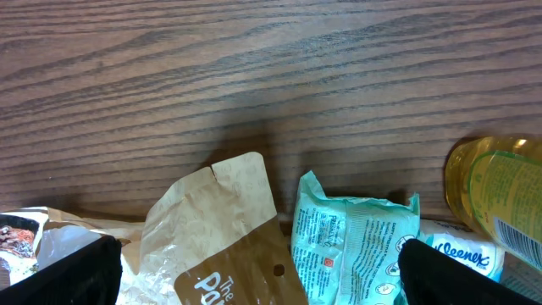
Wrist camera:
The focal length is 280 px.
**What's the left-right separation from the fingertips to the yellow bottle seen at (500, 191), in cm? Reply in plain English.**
Probably 11.4 centimeters right.

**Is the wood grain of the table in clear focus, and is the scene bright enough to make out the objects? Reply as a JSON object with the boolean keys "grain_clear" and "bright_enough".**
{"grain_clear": true, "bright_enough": true}

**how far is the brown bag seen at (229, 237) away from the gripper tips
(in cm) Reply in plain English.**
Around 5.7 centimeters, I'd say.

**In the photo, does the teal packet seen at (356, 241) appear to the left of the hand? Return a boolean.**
false

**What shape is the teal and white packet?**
It is roughly rectangular, with pointed corners at the top.

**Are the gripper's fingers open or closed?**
The gripper is open, with its two dark fingers held well apart.

